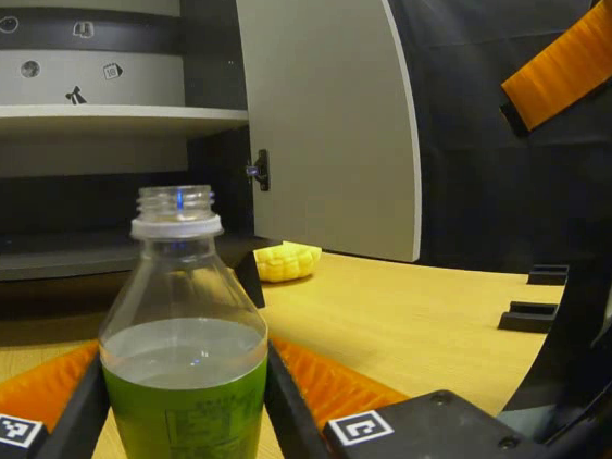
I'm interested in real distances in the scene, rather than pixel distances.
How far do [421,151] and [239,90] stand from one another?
75.5cm

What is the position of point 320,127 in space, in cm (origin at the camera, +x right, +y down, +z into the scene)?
(2.1, -13.2, 39.4)

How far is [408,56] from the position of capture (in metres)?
1.029

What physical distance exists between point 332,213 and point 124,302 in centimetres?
32.0

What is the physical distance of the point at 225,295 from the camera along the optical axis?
0.114 metres

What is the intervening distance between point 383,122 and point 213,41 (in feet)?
1.351

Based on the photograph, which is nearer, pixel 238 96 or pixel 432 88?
pixel 238 96

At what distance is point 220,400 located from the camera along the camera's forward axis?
0.099 metres

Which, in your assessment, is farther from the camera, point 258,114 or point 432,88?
point 432,88

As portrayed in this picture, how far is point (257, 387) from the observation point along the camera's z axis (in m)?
0.114

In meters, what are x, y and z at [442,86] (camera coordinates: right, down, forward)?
(0.487, -0.483, 0.997)

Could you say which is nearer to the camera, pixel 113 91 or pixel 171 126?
pixel 171 126

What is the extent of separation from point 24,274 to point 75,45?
538 mm

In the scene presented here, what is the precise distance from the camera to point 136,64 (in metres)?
0.581

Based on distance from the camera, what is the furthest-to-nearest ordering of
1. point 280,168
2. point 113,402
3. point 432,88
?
point 432,88, point 280,168, point 113,402

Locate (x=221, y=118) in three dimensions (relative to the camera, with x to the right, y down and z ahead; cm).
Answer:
(-11.2, -17.5, 44.7)

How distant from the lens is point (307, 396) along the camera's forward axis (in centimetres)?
10.6

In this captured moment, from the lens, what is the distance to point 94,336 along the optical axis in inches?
16.14

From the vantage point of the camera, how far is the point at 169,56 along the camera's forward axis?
626 mm

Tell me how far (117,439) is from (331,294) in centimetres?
43.8

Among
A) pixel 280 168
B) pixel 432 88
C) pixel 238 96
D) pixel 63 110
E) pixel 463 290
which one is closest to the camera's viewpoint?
pixel 63 110

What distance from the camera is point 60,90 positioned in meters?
0.488

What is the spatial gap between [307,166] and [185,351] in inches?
13.77
